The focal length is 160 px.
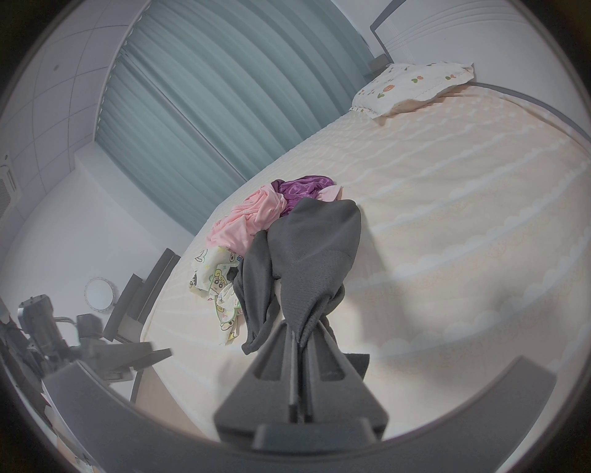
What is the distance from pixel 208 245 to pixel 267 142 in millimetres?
1438

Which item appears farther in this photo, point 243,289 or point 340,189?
point 340,189

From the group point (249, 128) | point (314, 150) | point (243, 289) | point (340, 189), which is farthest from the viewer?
point (249, 128)

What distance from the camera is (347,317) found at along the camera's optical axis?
0.537 ft

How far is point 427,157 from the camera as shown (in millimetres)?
224

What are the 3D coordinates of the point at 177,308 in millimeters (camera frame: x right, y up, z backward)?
(-482, -292, -526)

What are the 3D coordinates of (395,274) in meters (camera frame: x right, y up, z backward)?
(0.113, -0.043, -0.159)

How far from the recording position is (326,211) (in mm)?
239

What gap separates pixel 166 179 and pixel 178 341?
2.336 meters

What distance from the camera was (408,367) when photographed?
0.095m

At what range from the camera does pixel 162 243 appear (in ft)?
6.858

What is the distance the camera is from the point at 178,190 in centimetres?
192.5

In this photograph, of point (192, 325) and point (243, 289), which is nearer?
point (243, 289)

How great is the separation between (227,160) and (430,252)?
6.201ft

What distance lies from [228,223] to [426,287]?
15.01 inches

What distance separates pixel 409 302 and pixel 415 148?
312 mm

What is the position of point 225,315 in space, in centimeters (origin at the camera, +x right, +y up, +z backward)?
(-12.6, -14.2, -25.8)

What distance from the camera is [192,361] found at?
0.267 m

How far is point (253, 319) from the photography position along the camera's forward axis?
22.5 cm

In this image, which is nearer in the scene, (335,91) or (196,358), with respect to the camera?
(196,358)

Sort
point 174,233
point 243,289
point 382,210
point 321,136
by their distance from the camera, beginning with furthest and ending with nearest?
point 174,233 > point 321,136 > point 243,289 > point 382,210

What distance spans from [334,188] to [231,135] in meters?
1.564

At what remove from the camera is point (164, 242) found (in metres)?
2.118
